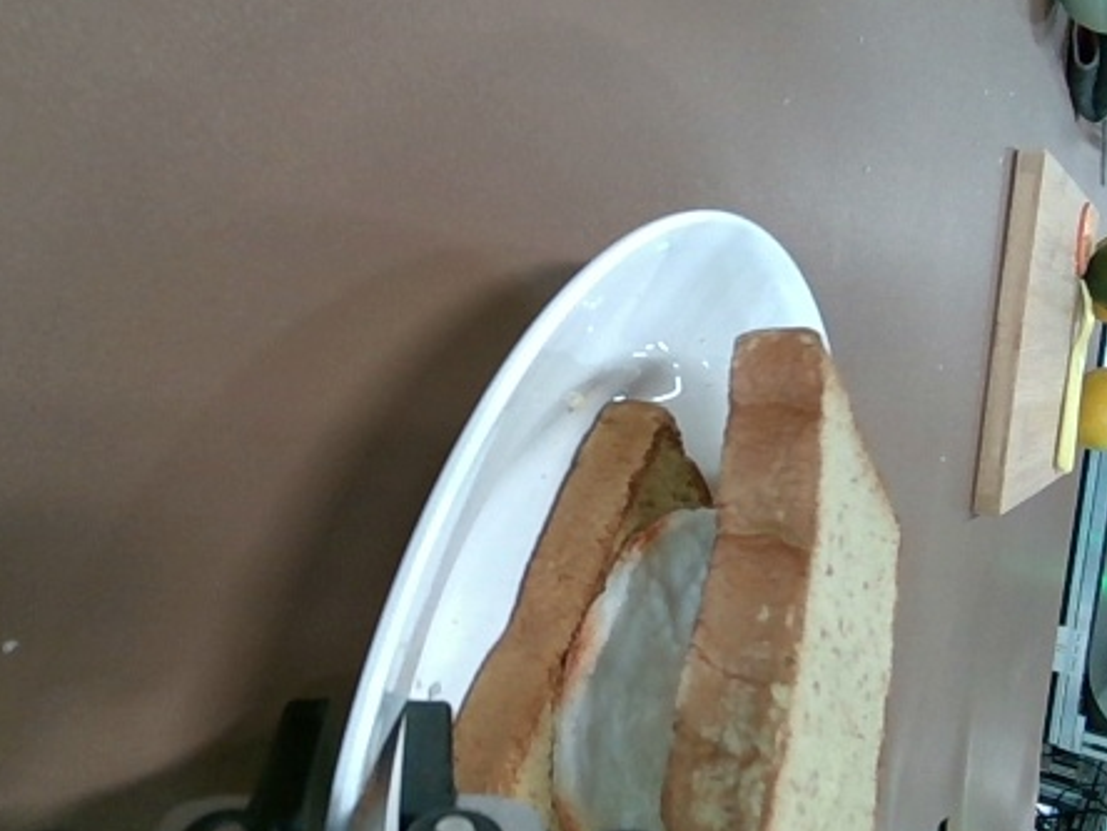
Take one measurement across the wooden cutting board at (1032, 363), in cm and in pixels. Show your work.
Physical size: about 23.5 cm
Edge pixels: (1015, 504), (1058, 163)
Size in pixels = sqrt((1058 - 1015)^2 + (504 - 163)^2) = 344 px
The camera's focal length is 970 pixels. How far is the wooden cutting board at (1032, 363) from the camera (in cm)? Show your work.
Depth = focal length * physical size / size in pixels = 970 * 23.5 / 344 = 66.3 cm
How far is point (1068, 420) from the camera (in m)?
0.804
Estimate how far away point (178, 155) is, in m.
0.136
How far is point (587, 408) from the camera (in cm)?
20.8
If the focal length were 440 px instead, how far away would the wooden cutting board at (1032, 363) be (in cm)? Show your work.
Depth = focal length * physical size / size in pixels = 440 * 23.5 / 344 = 30.1 cm
